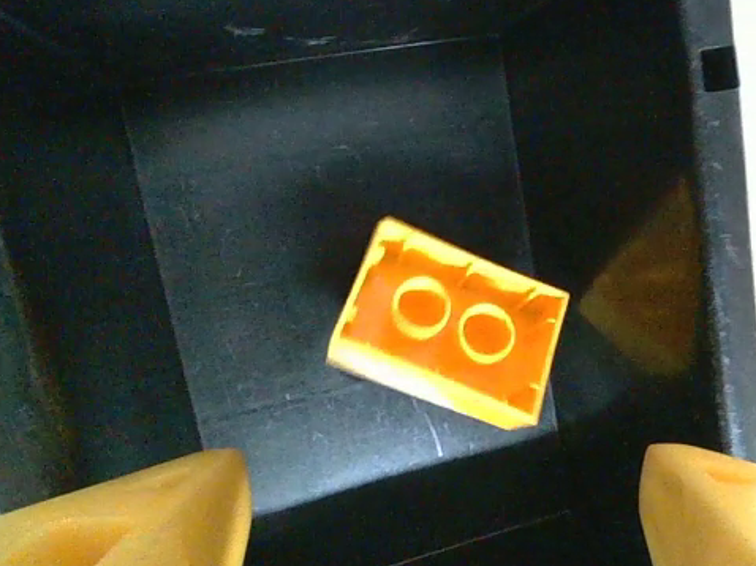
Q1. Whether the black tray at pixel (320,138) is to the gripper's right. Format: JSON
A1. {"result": false}

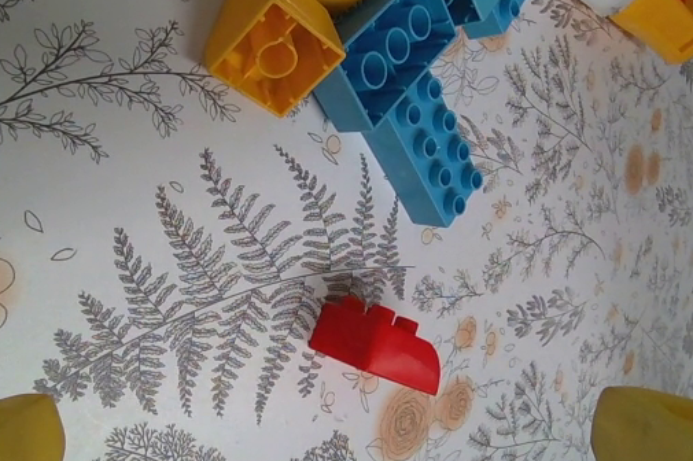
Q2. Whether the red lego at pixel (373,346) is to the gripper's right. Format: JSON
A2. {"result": true}

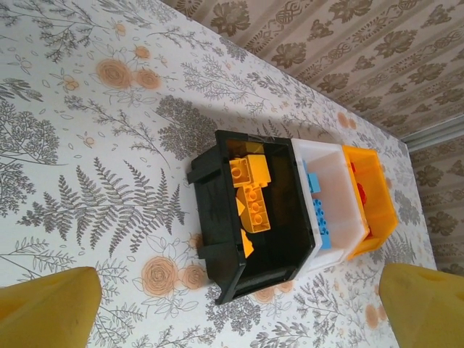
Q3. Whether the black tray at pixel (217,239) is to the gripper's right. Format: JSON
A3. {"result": false}

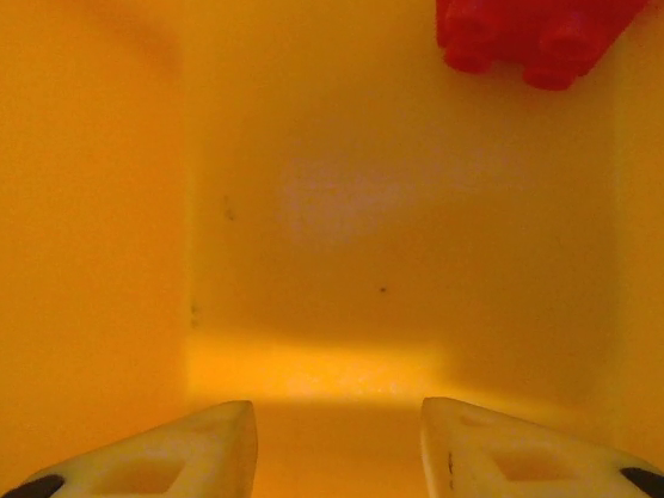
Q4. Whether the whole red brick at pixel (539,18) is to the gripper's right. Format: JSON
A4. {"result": true}

